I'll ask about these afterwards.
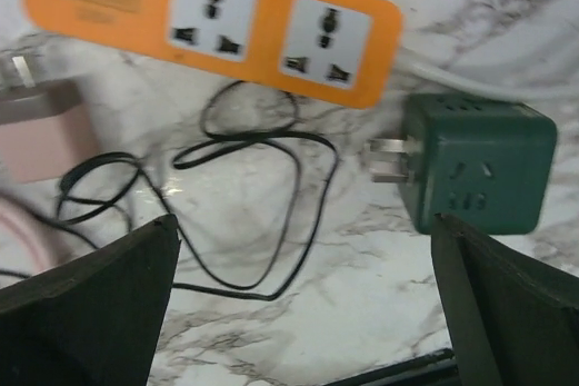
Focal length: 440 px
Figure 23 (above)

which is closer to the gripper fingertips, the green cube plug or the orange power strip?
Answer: The green cube plug
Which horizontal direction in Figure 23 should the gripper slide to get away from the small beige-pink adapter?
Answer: Right
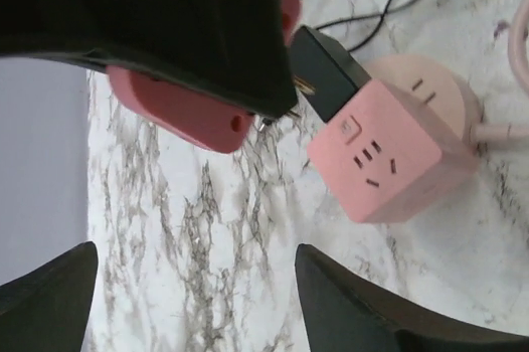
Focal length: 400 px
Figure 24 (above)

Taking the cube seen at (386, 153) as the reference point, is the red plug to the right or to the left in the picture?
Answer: Left
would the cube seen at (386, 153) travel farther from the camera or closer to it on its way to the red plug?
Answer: Closer
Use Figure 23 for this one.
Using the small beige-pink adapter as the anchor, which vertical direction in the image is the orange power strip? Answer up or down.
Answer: Up
